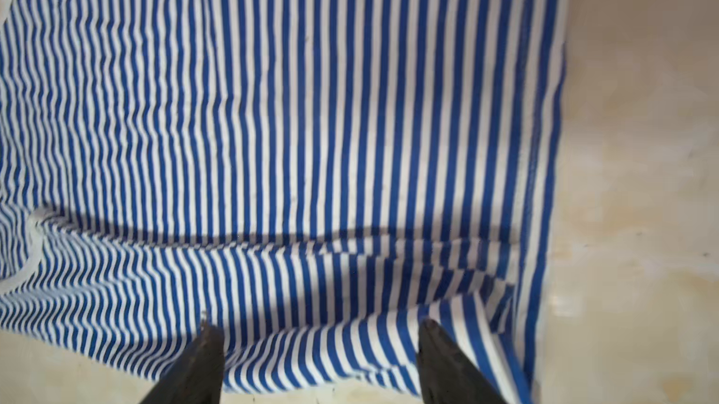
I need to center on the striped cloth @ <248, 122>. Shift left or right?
left

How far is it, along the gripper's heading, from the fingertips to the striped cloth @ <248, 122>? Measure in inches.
4.9 in

